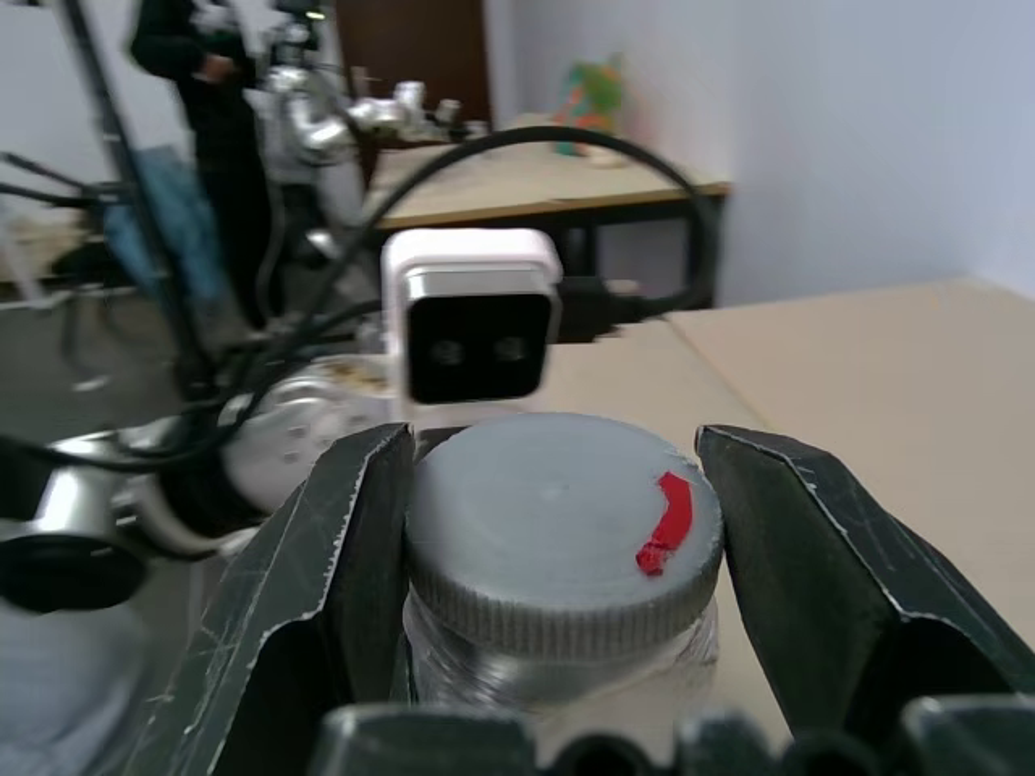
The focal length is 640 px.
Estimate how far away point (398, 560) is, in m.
0.083
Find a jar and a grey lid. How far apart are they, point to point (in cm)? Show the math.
Jar: at (566, 532), depth ≈ 8.4 cm
Grey lid: at (537, 508), depth ≈ 8.8 cm
Gap in the image plane ≈ 0.4 cm
Depth gap = 8.8 − 8.4 = 0.4 cm
Total distance = √(gap in the image plane² + depth gap²) = √(0.4² + 0.4²) = 0.6 cm
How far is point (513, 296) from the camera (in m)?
0.161
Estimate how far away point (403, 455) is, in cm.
9.0
